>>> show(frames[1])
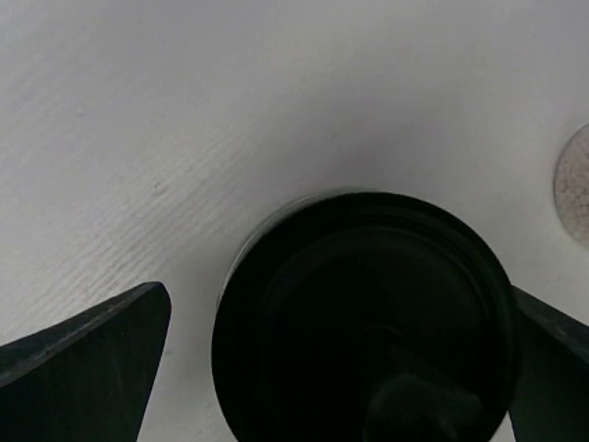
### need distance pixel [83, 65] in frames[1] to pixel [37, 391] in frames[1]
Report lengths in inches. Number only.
5.4

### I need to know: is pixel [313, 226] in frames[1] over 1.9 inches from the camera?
yes

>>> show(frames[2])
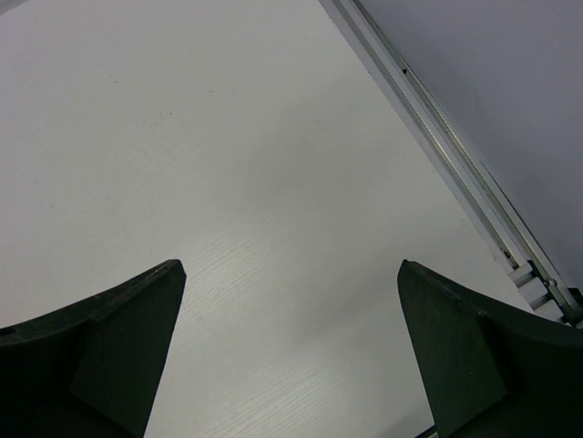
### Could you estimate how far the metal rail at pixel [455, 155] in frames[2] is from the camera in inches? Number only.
17.6

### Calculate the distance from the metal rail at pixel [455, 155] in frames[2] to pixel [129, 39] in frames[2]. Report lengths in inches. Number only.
17.3

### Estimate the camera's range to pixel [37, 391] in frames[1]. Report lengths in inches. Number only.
3.7

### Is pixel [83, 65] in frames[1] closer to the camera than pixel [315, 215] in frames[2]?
yes

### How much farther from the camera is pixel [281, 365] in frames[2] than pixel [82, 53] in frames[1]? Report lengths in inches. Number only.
7.4

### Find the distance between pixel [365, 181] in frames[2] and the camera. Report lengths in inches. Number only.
16.4

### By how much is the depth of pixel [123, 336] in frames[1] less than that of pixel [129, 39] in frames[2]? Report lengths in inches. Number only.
12.9

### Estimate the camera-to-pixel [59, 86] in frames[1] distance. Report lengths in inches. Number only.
7.8

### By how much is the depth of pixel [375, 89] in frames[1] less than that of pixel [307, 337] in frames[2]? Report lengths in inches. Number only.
7.3

